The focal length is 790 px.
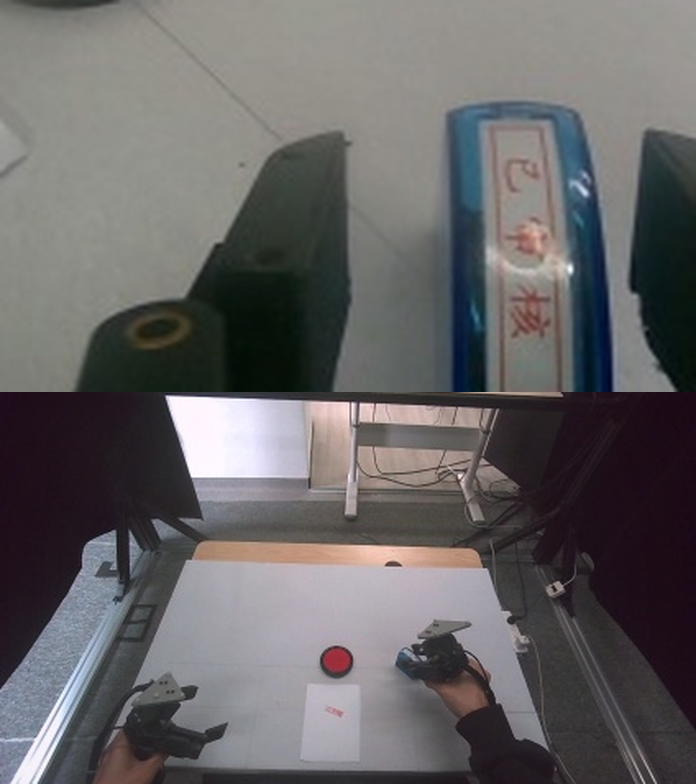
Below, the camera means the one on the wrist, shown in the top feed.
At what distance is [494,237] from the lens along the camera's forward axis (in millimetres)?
98

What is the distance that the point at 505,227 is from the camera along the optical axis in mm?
98

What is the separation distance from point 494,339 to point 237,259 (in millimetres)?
36

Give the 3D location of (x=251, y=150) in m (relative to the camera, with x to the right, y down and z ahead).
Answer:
(-0.020, -0.010, 0.170)

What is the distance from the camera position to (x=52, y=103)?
0.180 m

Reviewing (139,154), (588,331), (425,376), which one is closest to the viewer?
(588,331)

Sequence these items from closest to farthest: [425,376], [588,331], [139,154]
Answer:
[588,331] < [425,376] < [139,154]

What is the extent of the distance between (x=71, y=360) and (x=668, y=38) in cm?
14.3

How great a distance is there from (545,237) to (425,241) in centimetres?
6.3

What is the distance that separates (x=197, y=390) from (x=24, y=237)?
11.7 cm

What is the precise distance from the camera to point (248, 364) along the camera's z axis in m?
0.076

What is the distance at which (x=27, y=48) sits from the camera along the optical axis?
0.611 feet

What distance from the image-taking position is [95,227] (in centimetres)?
16.7

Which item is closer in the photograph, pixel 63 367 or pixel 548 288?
pixel 548 288

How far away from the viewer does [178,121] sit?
0.175 m

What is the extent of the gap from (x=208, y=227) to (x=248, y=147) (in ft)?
0.063

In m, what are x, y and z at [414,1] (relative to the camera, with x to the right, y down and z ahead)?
(0.016, -0.045, 0.182)

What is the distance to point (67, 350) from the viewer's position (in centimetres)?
15.8

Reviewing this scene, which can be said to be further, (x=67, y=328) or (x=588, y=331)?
(x=67, y=328)

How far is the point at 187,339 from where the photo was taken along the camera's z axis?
0.070 m

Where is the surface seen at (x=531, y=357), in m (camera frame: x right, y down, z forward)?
(0.022, 0.019, 0.094)

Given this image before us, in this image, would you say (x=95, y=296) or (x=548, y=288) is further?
(x=95, y=296)

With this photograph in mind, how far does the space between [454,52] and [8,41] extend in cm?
10.3
